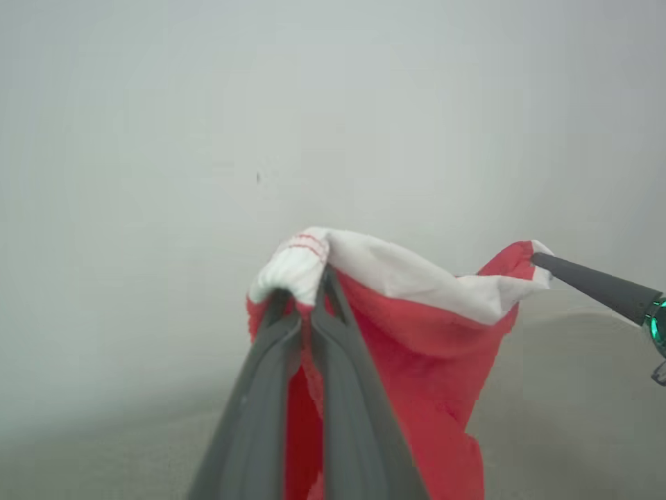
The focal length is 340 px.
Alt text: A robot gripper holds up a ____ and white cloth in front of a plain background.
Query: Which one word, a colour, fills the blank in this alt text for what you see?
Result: Red
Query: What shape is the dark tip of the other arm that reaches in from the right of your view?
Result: Long and tapered
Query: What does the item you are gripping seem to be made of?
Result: Soft fabric
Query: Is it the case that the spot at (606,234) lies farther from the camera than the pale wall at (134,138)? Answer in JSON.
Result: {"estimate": true}
